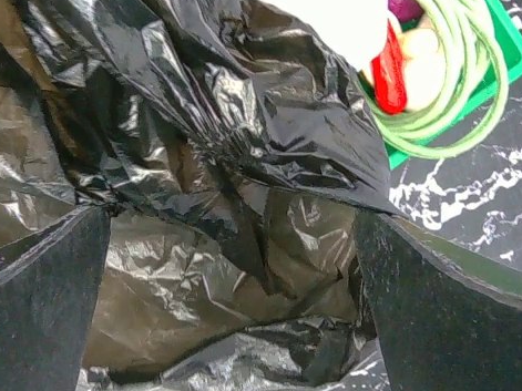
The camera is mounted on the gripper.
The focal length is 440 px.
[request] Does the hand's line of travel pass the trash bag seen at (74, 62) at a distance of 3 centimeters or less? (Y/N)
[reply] N.
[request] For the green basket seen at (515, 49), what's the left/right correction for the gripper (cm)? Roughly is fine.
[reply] right: 28
